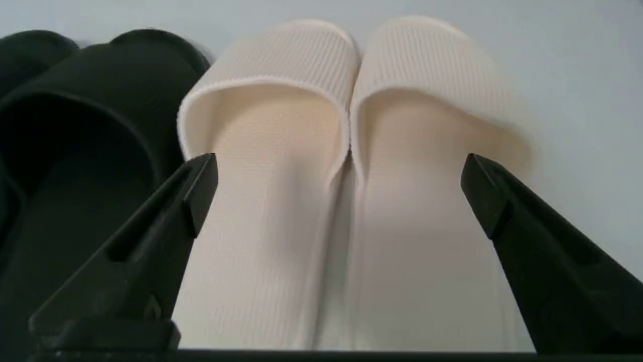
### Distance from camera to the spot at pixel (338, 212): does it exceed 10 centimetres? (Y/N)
Y

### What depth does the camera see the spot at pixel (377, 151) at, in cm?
19.8 centimetres

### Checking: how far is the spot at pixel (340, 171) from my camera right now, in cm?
20.1 centimetres

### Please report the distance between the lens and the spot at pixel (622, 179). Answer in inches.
7.9 inches

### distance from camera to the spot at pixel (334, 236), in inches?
7.3 inches

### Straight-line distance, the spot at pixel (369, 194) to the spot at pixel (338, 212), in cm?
2.1 centimetres

